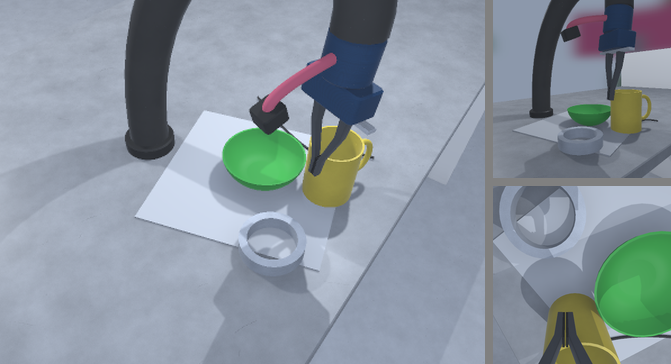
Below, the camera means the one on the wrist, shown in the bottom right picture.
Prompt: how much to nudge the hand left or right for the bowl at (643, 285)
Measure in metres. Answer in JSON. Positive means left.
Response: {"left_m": -0.118}

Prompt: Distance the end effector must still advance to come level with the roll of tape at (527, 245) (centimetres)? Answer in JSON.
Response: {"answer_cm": 7.0}

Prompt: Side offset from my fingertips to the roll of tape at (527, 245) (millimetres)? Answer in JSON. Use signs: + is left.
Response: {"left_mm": 46}

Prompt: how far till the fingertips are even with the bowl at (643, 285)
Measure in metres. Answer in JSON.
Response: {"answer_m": 0.085}

